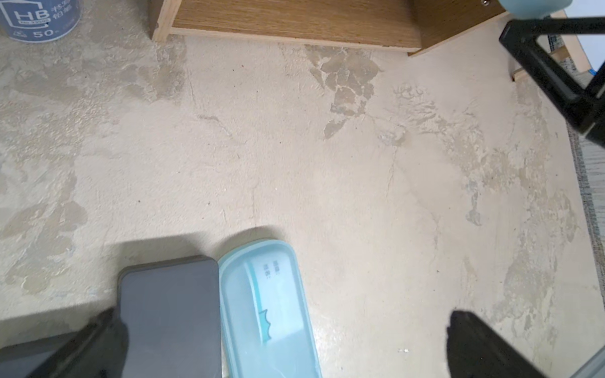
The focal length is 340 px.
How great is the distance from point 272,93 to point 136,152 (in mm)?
131

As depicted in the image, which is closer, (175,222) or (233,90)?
(175,222)

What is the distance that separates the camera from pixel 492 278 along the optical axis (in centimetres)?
47.7

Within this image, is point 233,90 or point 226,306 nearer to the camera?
point 226,306

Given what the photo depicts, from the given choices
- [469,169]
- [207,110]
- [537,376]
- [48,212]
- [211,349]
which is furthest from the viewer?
[469,169]

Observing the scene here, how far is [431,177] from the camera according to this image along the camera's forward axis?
0.43 m

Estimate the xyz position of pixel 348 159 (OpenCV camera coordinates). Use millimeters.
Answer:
(49, -31, 362)

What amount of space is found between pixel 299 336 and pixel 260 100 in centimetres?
19.8

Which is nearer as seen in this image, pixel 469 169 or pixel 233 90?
pixel 233 90

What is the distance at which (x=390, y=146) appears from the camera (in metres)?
0.39

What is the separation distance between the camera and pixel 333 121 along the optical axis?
0.35 meters

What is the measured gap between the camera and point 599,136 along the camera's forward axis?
0.20 m

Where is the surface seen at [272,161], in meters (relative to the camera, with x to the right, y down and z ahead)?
(-0.029, -0.026, 0.315)

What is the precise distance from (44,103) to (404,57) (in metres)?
0.38

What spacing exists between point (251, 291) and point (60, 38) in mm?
232

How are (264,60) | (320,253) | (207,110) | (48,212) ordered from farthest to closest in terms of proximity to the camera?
(320,253)
(264,60)
(207,110)
(48,212)

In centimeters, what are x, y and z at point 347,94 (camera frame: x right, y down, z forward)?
(5.0, -10.0, 36.5)

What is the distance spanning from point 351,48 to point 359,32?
0.02 meters

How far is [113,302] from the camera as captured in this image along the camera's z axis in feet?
0.82

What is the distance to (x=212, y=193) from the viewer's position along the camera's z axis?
11.29 inches

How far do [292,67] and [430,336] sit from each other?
12.46 inches

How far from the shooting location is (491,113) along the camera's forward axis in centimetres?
50.5

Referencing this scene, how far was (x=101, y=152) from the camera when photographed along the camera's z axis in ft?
0.80
